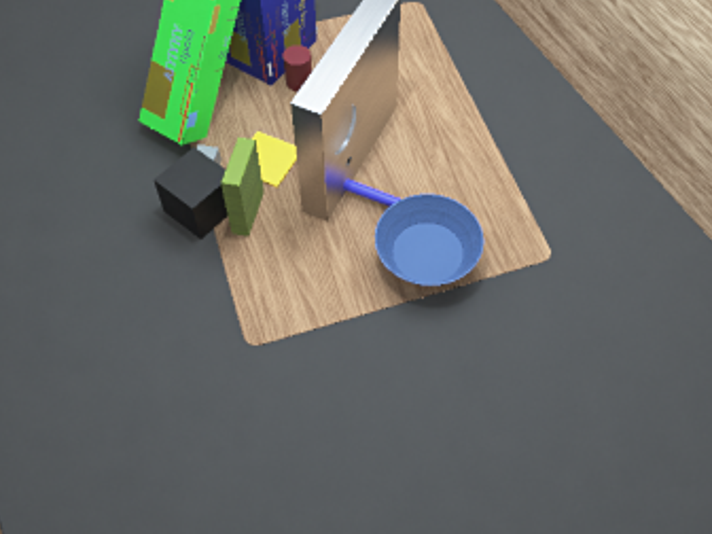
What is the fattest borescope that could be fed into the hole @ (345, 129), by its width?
0.046 m
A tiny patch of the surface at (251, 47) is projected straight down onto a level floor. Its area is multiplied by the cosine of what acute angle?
90°
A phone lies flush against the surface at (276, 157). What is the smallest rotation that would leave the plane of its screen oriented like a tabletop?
0°
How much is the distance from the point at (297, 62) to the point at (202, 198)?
0.190 m
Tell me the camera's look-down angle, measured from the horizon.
58°
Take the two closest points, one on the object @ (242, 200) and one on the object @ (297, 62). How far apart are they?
0.131 m
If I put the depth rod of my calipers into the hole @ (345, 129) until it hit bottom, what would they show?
0.003 m
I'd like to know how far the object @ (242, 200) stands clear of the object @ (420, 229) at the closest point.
0.116 m
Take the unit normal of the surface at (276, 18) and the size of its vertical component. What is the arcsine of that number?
0°
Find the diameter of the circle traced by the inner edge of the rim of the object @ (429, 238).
0.094 m
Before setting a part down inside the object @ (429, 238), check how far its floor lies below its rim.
0.023 m
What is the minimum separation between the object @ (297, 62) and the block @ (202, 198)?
0.140 m
